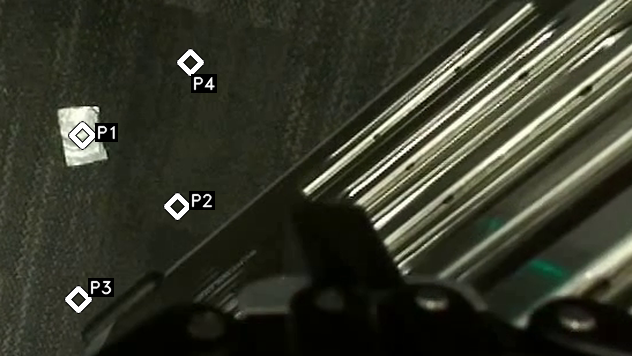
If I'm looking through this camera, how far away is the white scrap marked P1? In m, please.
Close to 1.041 m.

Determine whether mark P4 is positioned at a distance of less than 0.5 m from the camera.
No

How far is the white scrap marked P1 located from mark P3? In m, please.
It comes to 0.209 m.

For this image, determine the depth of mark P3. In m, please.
Close to 1.050 m.

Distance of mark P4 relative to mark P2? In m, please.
Around 0.176 m.

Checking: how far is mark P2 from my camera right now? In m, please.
I'd say 1.043 m.

